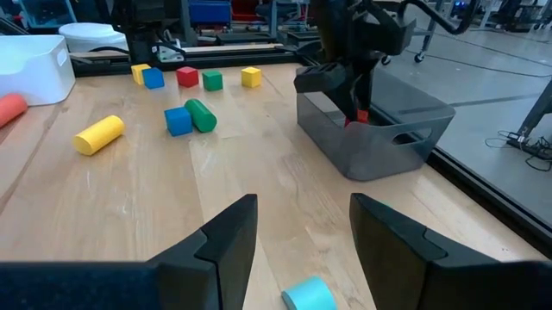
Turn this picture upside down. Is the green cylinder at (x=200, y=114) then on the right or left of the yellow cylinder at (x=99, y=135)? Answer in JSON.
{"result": "left"}
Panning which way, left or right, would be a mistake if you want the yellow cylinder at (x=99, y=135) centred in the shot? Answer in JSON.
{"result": "right"}
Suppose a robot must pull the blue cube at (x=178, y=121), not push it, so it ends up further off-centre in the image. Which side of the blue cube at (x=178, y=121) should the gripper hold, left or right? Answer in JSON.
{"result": "left"}
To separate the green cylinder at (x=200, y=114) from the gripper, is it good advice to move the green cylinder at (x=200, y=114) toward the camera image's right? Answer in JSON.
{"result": "no"}
